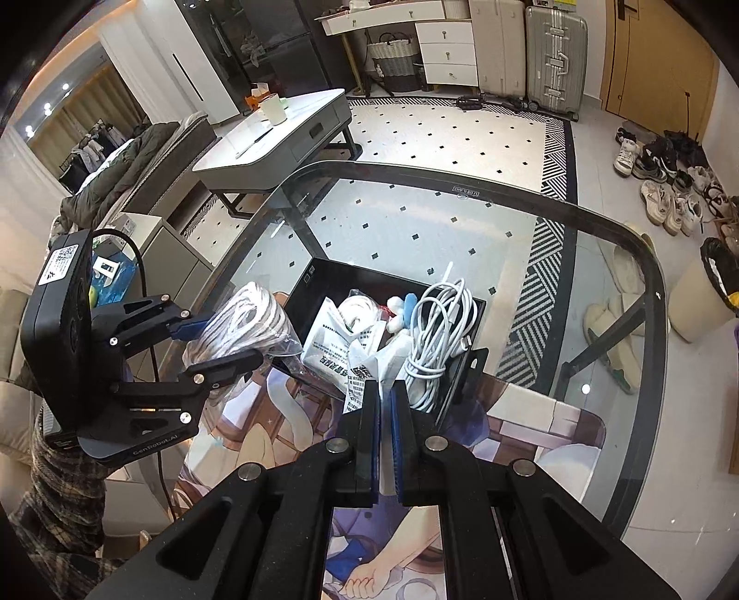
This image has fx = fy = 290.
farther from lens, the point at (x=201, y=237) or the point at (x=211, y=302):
the point at (x=201, y=237)
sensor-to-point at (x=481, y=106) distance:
1.251 metres
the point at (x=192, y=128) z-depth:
1.168 metres
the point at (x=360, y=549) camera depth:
0.215 metres
